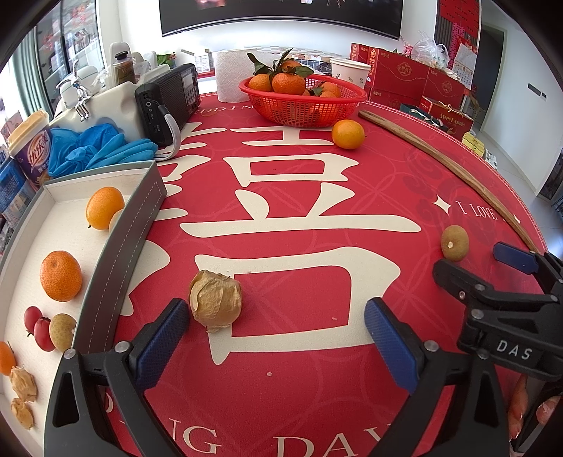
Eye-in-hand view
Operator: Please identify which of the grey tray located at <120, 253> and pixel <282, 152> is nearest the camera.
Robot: The grey tray located at <120, 253> is closest.
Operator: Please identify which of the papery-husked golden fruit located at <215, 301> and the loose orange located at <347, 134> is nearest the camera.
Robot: The papery-husked golden fruit is closest.
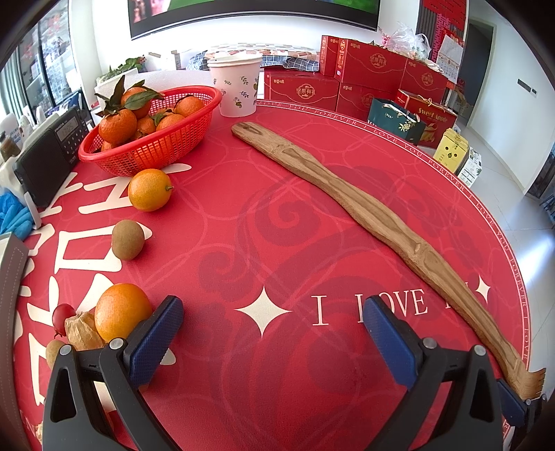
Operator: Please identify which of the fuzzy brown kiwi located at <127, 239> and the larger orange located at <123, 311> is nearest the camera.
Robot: The larger orange is closest.
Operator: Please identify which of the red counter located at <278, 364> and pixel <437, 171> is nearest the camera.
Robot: The red counter located at <278, 364> is closest.
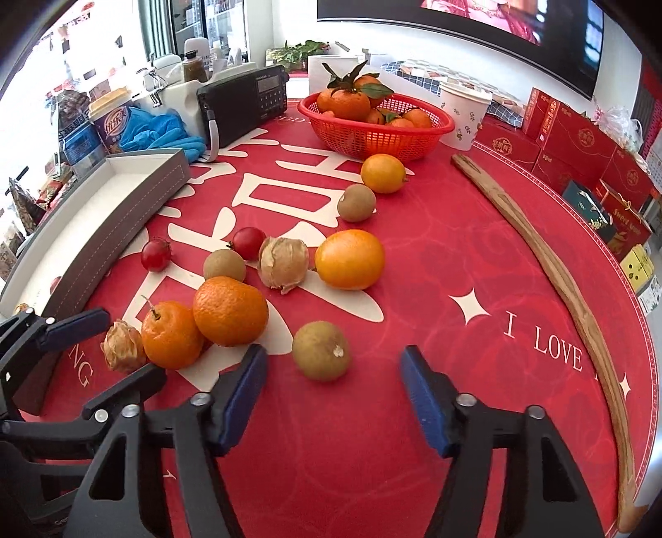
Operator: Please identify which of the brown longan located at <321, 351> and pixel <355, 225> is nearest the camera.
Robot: The brown longan located at <321, 351> is closest.
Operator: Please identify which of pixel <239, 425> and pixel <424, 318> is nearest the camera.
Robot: Pixel <239, 425> is closest.
